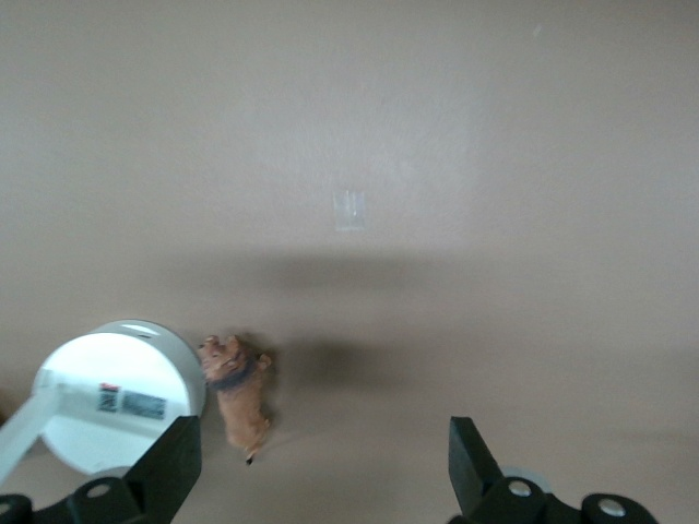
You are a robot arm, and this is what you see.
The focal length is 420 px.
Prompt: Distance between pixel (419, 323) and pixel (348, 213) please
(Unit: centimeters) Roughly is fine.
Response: It comes to 11 cm.

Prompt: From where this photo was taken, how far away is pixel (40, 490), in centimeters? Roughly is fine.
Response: It's about 37 cm away.

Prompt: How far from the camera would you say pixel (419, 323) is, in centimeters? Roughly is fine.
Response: Looks like 34 cm.

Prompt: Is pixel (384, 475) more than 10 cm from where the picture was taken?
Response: Yes.

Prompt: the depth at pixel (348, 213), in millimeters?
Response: It's roughly 331 mm from the lens.

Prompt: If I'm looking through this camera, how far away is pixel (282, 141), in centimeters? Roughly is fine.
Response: I'd say 32 cm.

